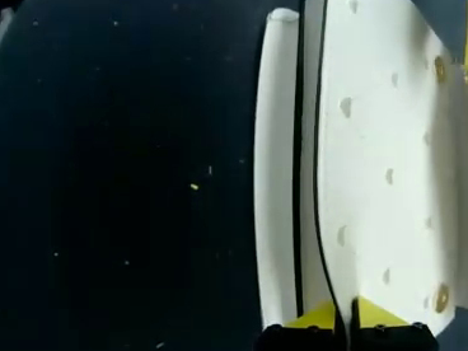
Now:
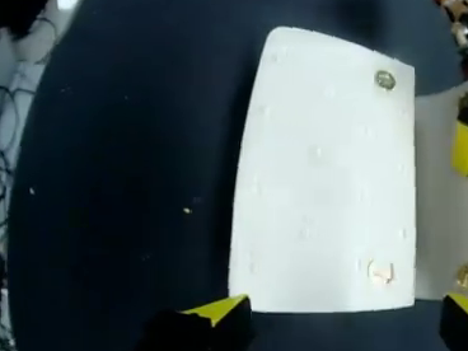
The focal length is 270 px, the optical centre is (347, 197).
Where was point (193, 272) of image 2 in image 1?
[205, 286]
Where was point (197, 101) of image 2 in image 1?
[219, 30]
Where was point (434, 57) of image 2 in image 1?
out of view
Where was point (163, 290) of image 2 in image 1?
[158, 314]
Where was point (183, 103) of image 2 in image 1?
[198, 32]
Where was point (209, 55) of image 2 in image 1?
out of view
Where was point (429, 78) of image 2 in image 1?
out of view
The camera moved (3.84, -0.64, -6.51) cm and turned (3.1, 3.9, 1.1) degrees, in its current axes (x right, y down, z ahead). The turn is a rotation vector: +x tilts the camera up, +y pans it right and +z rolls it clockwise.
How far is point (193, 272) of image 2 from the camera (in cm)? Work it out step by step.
In image 1: (205, 286)
Lens distortion: too large to triangulate
Depth by eye ≈ 16.3 cm
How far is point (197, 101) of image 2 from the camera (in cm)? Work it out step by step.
In image 1: (219, 30)
Lens distortion: too large to triangulate
Depth by eye ≈ 17.4 cm
